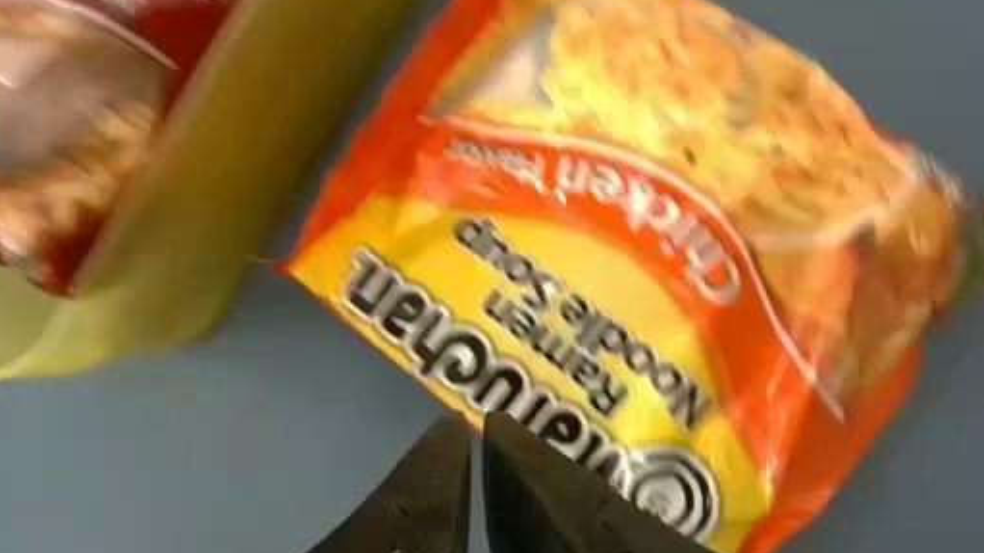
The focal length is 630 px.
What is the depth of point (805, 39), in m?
0.16
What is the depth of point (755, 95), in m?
0.13
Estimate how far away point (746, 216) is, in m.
0.13
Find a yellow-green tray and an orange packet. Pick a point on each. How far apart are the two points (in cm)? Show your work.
Yellow-green tray: pixel (183, 266), depth ≈ 15.5 cm
Orange packet: pixel (432, 353), depth ≈ 15.2 cm
Offset across the image ≈ 6.5 cm
Depth offset = 15.5 - 15.2 = 0.3 cm
Distance = √(offset across the image² + depth offset²) = √(6.5² + 0.3²) = 6.5 cm
